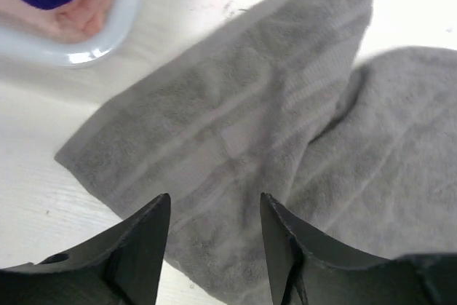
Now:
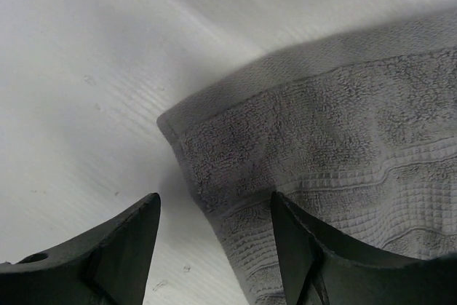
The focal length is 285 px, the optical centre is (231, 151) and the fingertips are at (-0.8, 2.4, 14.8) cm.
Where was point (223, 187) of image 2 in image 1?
[105, 181]
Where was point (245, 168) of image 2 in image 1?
[113, 165]
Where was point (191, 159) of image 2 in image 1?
[82, 172]
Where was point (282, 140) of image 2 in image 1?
[126, 144]
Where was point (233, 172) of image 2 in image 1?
[107, 170]
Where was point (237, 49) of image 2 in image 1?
[85, 108]
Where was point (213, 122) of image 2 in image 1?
[87, 148]
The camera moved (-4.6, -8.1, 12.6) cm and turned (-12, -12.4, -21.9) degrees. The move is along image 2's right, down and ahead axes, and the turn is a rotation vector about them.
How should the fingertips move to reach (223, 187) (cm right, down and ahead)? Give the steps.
Match in image 1: (105, 181)
Lens distortion: small
With the camera's turn undone = (105, 181) rotated by (12, 12.4, 21.9) degrees = (180, 87)
Disparity in y = 87 - 187 = -100 px
Pixels from centre = 87 - 151 = -64 px
Depth = (focal length · move down - pixels from centre · move ahead) / disparity = (285 · (-8.1) - (-64) · 12.6) / (-100) = (-2308.5 - (-806.4)) / (-100) = -1502.1 / (-100) = 15.0 cm
Right of the camera = (x - centre x) · depth / focal length = (223 - 231) · 15.0 / 285 = -0.4 cm
Down from the camera = (y - centre y) · depth / focal length = (187 - 151) · 15.0 / 285 = 1.9 cm
From the fingertips = (right, down, depth) - fingertips = (-0.4, 1.9, 15.0) - (-0.8, 2.4, 14.8) = (0.4, -0.5, 0.2) cm
If I closed now, would that point be between the fingertips? maybe
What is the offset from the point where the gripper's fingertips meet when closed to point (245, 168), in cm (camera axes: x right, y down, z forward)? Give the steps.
Match in image 1: (113, 165)
Lens distortion: small
With the camera's turn undone = (113, 165) rotated by (12, 12.4, 21.9) degrees = (191, 75)
Disparity in y = 75 - 168 = -93 px
Pixels from centre = 75 - 151 = -76 px
Depth = (focal length · move down - pixels from centre · move ahead) / disparity = (285 · (-8.1) - (-76) · 12.6) / (-93) = (-2308.5 - (-957.6)) / (-93) = -1350.9 / (-93) = 14.5 cm
Right of the camera = (x - centre x) · depth / focal length = (245 - 231) · 14.5 / 285 = 0.7 cm
Down from the camera = (y - centre y) · depth / focal length = (168 - 151) · 14.5 / 285 = 0.9 cm
From the fingertips = (right, down, depth) - fingertips = (0.7, 0.9, 14.5) - (-0.8, 2.4, 14.8) = (1.5, -1.5, -0.3) cm
If I closed now, would that point be between the fingertips? maybe
